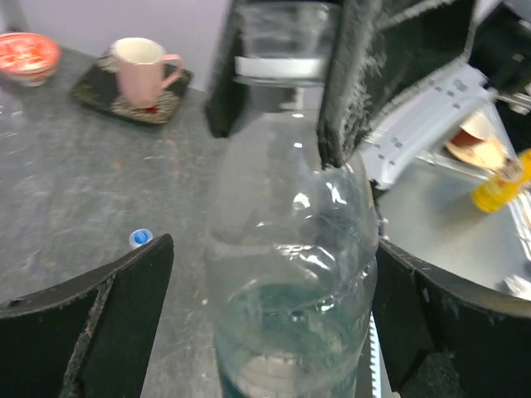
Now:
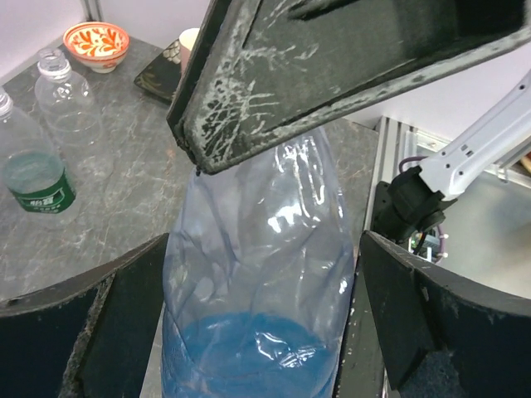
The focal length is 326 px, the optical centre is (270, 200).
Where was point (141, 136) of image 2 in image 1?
[83, 150]
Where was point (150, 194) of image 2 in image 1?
[98, 209]
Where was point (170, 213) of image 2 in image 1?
[122, 226]
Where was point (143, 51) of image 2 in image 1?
[76, 61]
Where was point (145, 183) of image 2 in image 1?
[92, 198]
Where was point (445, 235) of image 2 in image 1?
[385, 220]
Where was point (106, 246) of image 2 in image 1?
[57, 267]
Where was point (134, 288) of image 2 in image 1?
on the gripper
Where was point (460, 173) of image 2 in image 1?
[392, 163]
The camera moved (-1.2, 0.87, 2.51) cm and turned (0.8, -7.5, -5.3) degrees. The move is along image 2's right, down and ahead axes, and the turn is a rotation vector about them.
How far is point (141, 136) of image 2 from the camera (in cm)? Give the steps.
Match in image 1: (83, 150)
Lens distortion: small
Without the rotation = (83, 150) rotated by (-0.8, 7.5, 5.3) degrees = (141, 143)
Shift in y = 143 - 136 = 7 px, too small to triangulate
Depth ~ 58.5 cm
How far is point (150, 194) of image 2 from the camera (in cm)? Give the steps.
Match in image 1: (98, 209)
Lens distortion: small
Without the rotation = (98, 209) rotated by (-0.8, 7.5, 5.3) degrees = (149, 200)
Shift in y = 200 - 194 = 6 px, too small to triangulate
Depth ~ 52.5 cm
